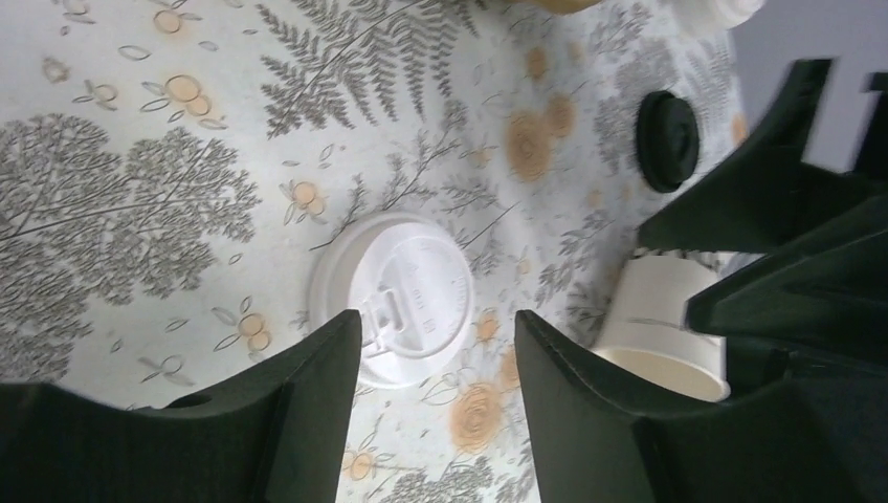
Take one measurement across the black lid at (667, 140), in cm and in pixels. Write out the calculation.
Real span ≈ 8.6 cm
Edge pixels: (667, 91), (667, 192)
Span in the image = 192 - 91 = 101 px
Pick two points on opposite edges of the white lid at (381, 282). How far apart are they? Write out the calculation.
Real span ≈ 8.4 cm
Edge pixels: (340, 236), (450, 358)
Span in the image = √((450 - 340)² + (358 - 236)²) = 164 px
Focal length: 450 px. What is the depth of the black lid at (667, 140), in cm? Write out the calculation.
Distance = focal length × real span / span in the image = 450 × 8.6 / 101 = 38.3 cm
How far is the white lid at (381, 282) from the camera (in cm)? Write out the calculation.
Distance = focal length × real span / span in the image = 450 × 8.4 / 164 = 23.0 cm
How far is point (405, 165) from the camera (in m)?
0.233
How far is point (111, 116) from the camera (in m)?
0.157
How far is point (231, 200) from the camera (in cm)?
18.2
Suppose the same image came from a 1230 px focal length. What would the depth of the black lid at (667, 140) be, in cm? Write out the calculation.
Distance = focal length × real span / span in the image = 1230 × 8.6 / 101 = 104.7 cm
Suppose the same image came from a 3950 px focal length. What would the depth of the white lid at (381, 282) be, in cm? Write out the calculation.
Distance = focal length × real span / span in the image = 3950 × 8.4 / 164 = 202.3 cm
